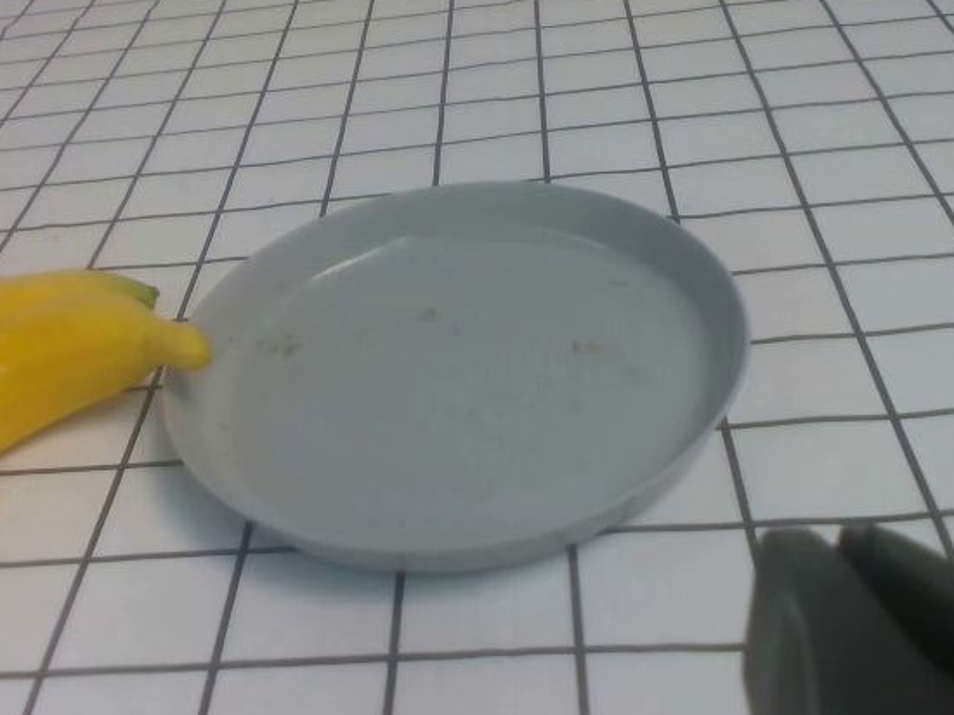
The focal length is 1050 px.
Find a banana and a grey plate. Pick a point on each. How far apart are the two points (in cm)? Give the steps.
Banana: pixel (4, 384), depth ≈ 34.3 cm
Grey plate: pixel (455, 367), depth ≈ 35.9 cm
Difference across the image ≈ 14.6 cm
Depth difference = 35.9 - 34.3 = 1.6 cm
Distance = √(difference across the image² + depth difference²) = √(14.6² + 1.6²) = 14.7 cm
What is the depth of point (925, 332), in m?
0.344
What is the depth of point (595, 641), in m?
0.274
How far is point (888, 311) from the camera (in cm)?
35.5
